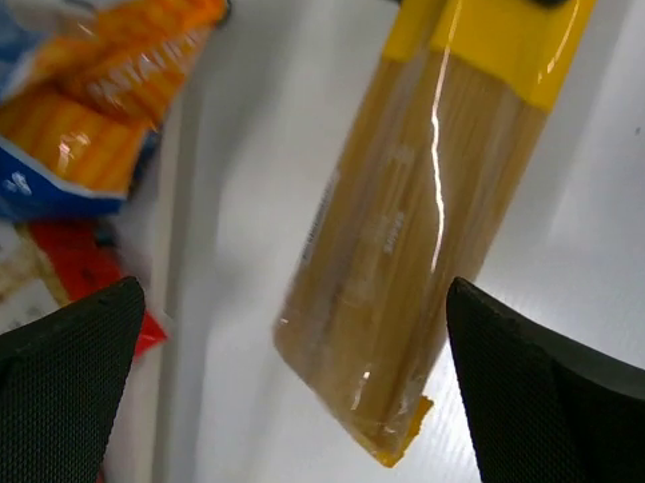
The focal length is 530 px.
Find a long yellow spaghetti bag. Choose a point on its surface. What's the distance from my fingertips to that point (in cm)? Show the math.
Where the fingertips would meet: at (291, 286), depth ~ 14.9 cm
Long yellow spaghetti bag: at (411, 222), depth ~ 16.9 cm
Forward = object depth - fingertip depth = 16.9 - 14.9 = 2.0 cm
Right of the fingertips ~ 3.8 cm
Down from the fingertips ~ -1.8 cm
Total distance = sqrt(forward**2 + right**2 + down**2) = sqrt(2.0**2 + 3.8**2 + (-1.8)**2) = 4.7 cm
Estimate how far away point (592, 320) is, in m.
0.290
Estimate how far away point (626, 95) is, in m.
0.280
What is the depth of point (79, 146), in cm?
26.7
